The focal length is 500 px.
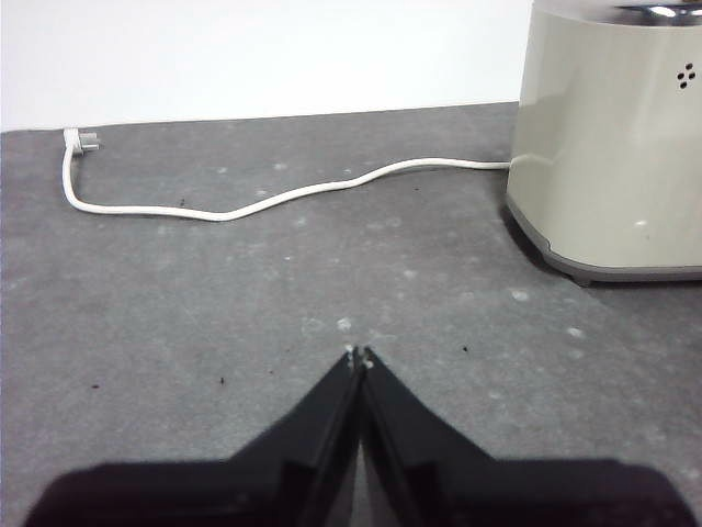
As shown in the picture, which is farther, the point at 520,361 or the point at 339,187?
the point at 339,187

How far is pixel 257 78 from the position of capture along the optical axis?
2.305 ft

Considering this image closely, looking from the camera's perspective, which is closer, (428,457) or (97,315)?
(428,457)

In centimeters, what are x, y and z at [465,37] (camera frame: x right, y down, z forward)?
(15.2, -32.4, 71.6)

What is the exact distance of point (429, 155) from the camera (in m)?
0.58

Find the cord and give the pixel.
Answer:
[275, 198]

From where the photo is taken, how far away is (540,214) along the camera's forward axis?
1.182ft

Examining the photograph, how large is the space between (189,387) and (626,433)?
0.23 meters

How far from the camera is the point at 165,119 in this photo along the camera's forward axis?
2.341 ft

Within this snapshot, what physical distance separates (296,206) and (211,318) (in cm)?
16.9

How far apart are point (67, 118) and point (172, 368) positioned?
0.56 meters

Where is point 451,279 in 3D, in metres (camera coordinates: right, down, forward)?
(0.067, 0.011, 0.364)

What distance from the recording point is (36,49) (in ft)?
2.12

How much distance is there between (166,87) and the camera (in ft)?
2.27

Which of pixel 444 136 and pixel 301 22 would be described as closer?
pixel 444 136

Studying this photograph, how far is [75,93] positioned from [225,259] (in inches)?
18.05

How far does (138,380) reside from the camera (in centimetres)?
28.9

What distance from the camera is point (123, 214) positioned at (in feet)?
1.53
